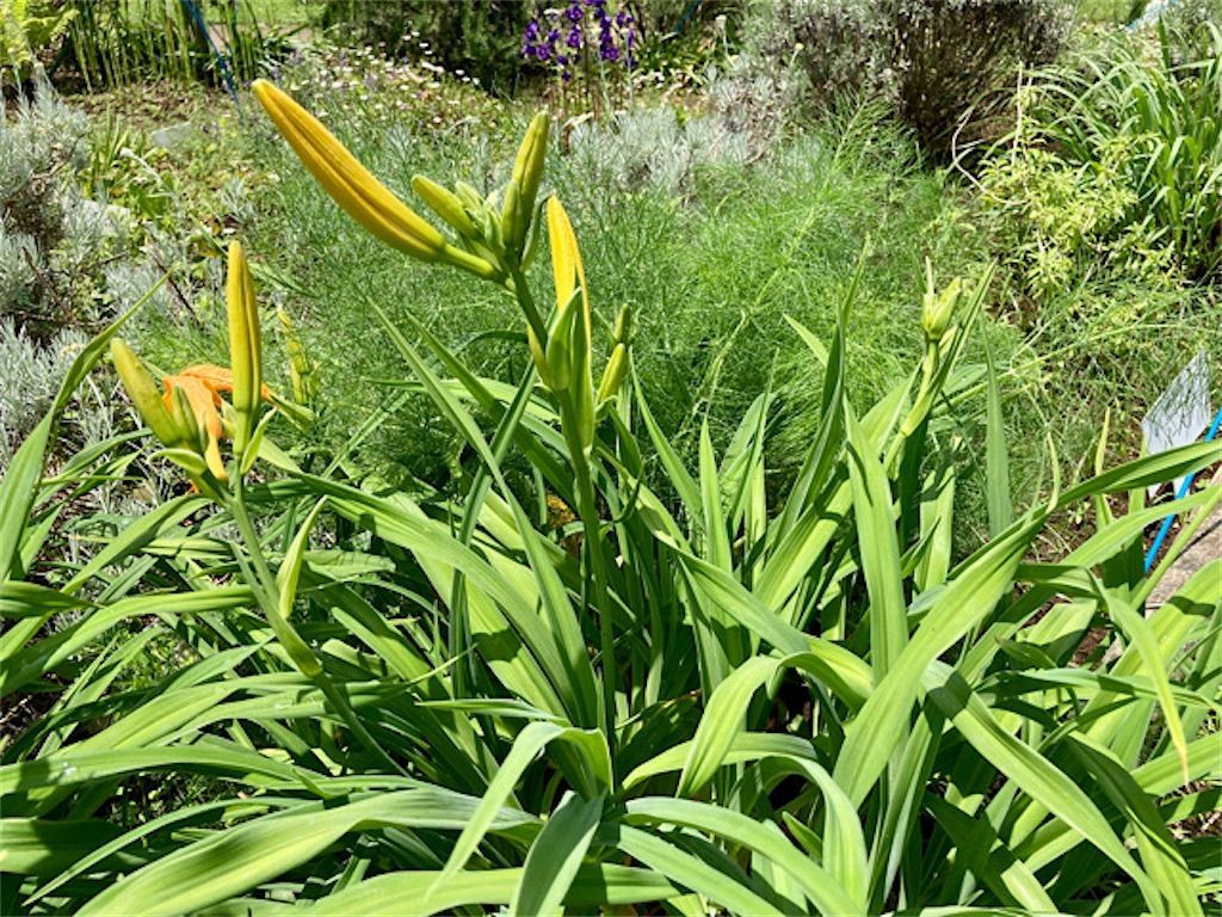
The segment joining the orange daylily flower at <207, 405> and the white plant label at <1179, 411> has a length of 874 millimeters.
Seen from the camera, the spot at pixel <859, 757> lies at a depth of 1020 millimeters.
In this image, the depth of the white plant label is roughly 1511 millimeters.
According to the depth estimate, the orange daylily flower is 1032 millimeters from the camera.
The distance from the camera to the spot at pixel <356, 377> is 1589 millimeters.
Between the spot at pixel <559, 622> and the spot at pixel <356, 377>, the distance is 557 millimeters.
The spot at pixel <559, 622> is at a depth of 1100 millimeters.
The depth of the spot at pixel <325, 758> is 1191 millimeters.
